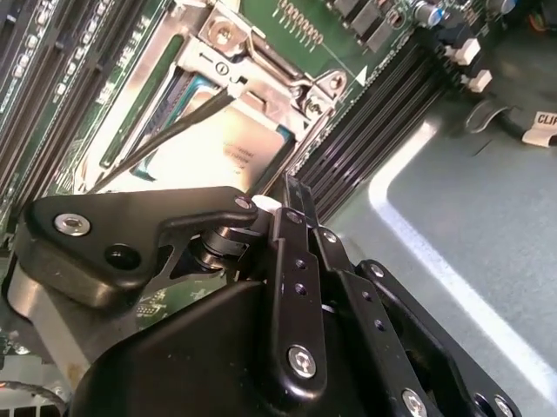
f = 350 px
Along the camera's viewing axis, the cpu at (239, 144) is 13 centimetres out.
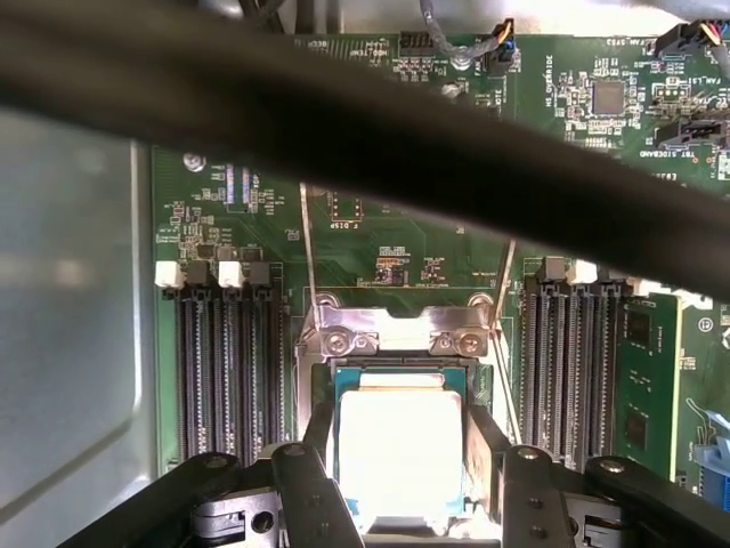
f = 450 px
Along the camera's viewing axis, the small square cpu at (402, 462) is 15 centimetres out.
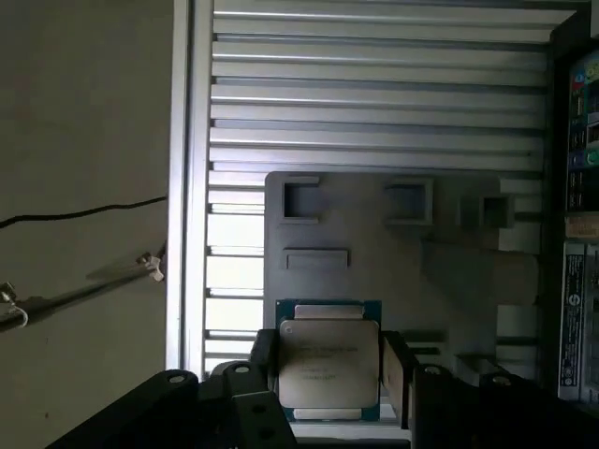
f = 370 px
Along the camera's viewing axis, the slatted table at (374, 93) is 34 centimetres out.
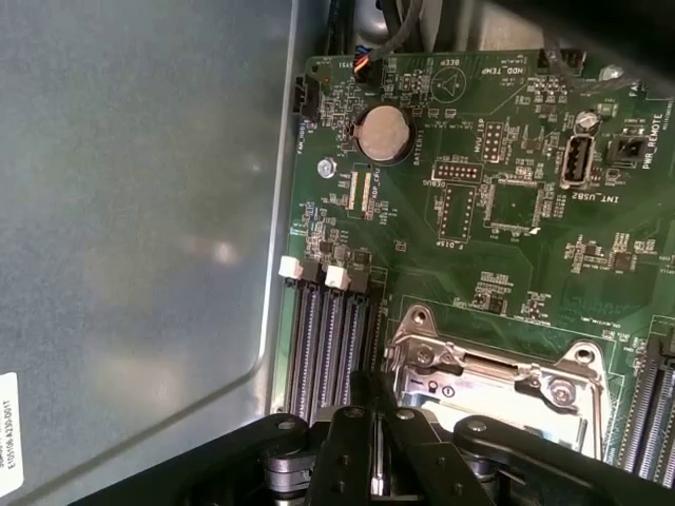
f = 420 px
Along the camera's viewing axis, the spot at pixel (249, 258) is 16 centimetres out.
